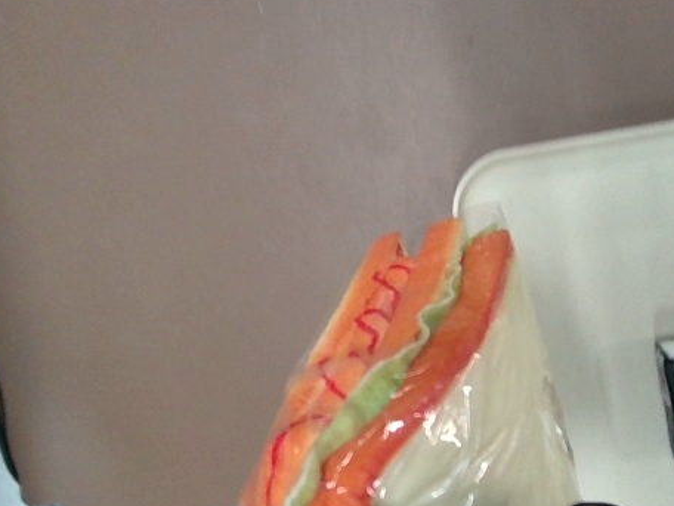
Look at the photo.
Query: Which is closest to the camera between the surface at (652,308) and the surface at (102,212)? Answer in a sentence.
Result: Of the surface at (652,308) and the surface at (102,212), the camera is closer to the surface at (652,308).
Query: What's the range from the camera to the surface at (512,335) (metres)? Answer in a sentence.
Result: In camera coordinates, the surface at (512,335) has a depth of 0.140 meters.
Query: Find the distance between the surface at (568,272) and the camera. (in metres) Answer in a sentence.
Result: Along the camera's viewing axis, the surface at (568,272) is 0.332 meters out.
